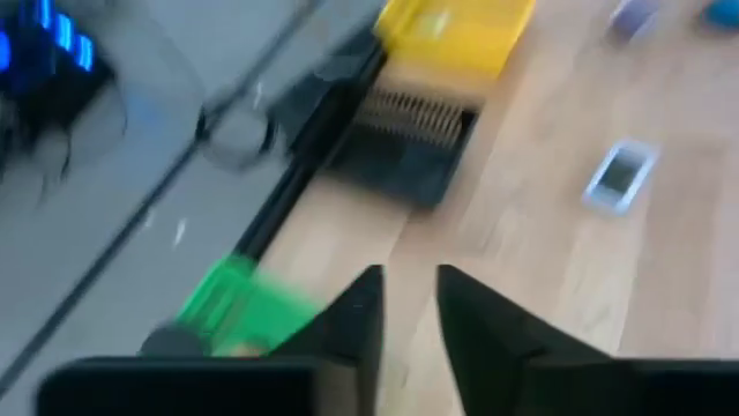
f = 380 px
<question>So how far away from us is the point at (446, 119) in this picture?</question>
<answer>36.0 cm.</answer>
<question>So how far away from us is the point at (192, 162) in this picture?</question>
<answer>161.6 cm.</answer>
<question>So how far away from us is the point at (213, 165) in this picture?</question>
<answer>158.2 cm.</answer>
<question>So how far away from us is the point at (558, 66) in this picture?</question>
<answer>41.2 cm.</answer>
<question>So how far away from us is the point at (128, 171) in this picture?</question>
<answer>165.8 cm.</answer>
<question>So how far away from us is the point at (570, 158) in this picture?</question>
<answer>35.2 cm.</answer>
